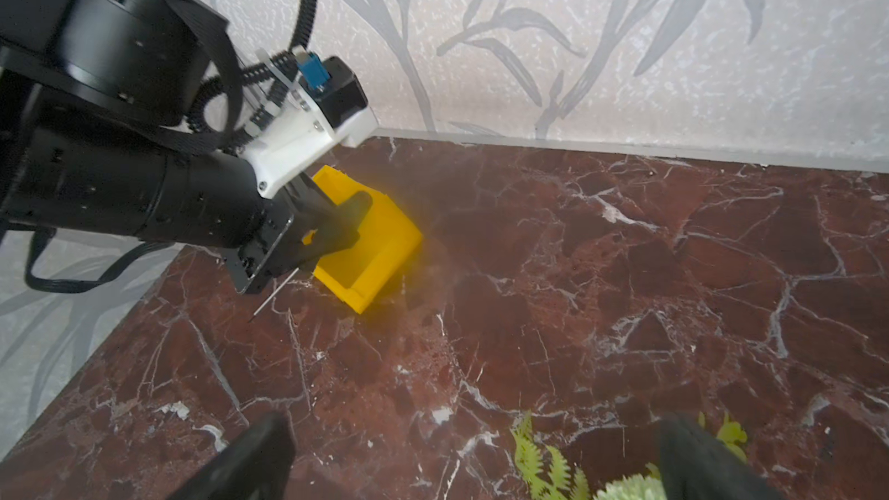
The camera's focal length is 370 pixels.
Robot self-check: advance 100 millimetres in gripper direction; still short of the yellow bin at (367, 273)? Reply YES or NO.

YES.

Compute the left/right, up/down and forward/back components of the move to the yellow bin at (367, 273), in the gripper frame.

Left 131 millimetres, down 174 millimetres, forward 312 millimetres.

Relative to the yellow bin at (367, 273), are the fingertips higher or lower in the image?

Lower.

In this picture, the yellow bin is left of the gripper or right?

Left.

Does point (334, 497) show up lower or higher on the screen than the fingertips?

Lower.

